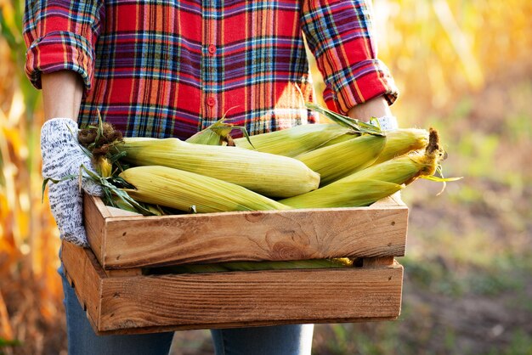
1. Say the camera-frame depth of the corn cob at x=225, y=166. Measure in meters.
Roughly 1.510 m
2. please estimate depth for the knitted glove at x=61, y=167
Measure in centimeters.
Roughly 148.6 cm
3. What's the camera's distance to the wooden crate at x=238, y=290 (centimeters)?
Roughly 146.1 cm
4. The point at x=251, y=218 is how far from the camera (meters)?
Roughly 1.431 m
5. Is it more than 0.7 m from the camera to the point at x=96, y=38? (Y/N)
Y
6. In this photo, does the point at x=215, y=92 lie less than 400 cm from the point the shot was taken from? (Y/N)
Y
